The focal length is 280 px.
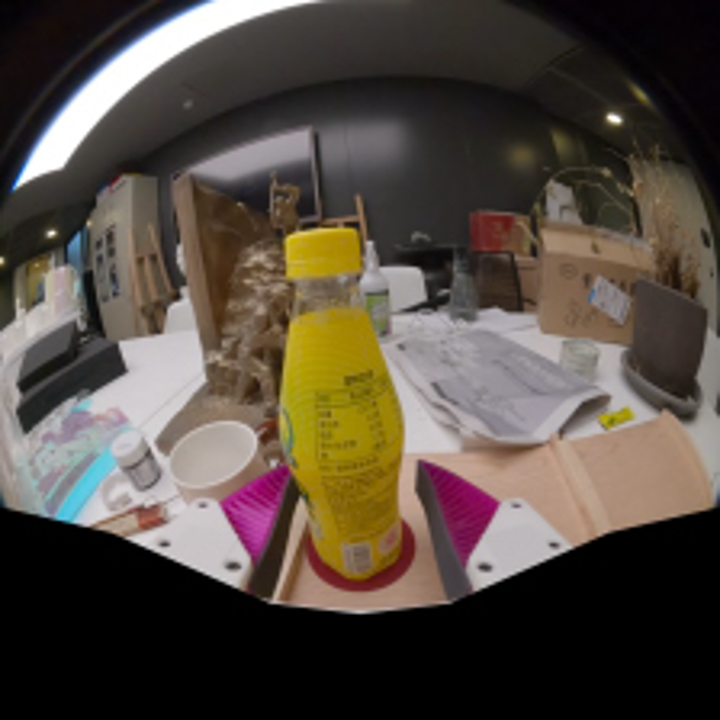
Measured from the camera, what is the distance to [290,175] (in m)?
1.847

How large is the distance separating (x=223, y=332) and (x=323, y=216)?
1.992 m

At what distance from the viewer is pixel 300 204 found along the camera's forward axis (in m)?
1.944

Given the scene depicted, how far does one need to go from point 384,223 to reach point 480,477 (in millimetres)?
2178

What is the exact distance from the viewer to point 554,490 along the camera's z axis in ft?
0.690

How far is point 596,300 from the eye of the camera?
19.85 inches

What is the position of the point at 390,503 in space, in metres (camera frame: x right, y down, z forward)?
(0.017, 0.080, 0.141)

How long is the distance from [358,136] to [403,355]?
2.212 metres

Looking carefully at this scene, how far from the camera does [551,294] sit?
1.895ft

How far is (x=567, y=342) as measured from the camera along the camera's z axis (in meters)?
0.417

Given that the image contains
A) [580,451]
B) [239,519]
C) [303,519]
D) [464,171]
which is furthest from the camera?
[464,171]

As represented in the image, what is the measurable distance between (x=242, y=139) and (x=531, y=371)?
2.802 meters

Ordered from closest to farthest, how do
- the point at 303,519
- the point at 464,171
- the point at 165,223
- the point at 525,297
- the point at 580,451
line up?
1. the point at 303,519
2. the point at 580,451
3. the point at 525,297
4. the point at 464,171
5. the point at 165,223

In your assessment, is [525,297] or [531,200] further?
[531,200]

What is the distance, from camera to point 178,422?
34.2cm

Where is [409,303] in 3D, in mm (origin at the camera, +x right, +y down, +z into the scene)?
(281, -316, 1569)

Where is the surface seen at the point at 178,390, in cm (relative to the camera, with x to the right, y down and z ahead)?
(-38.6, 6.7, 50.3)

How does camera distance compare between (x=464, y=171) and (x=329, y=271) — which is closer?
(x=329, y=271)

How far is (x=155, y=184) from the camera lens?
1.867 meters

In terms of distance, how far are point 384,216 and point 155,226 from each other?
7.539ft

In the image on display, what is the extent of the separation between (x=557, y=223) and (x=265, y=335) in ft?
2.671

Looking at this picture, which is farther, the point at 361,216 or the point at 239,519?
the point at 361,216

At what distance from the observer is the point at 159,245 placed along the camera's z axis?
2.102 metres
